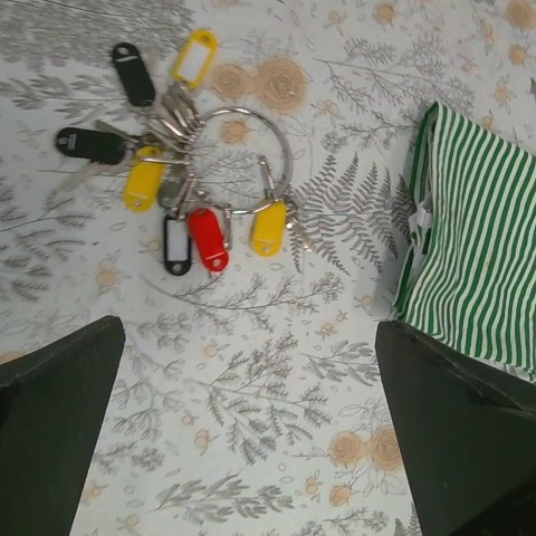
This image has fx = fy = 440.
Someone sharing the camera's viewpoint is told to glance toward the striped cloth located at (507, 278). With 12 o'clock straight ahead, should they glance nearer 3 o'clock or 9 o'clock? 3 o'clock
If you covered the left half of this photo with your hand, would most of the black-tagged key located at (130, 66) still be visible? No
After the wrist spins the camera 180 degrees about its viewing axis, where does the black-tagged key located at (130, 66) appear, left or right? Right
Assuming grippers parked at each side edge of the image and the closer one picks things up, will the right gripper pick up the striped cloth located at (507, 278)? Yes
If a level laser beam moves downward across the image from its top, which of the black-tagged key located at (130, 66) or the small red-tagged key located at (204, 228) does it cross first? The black-tagged key
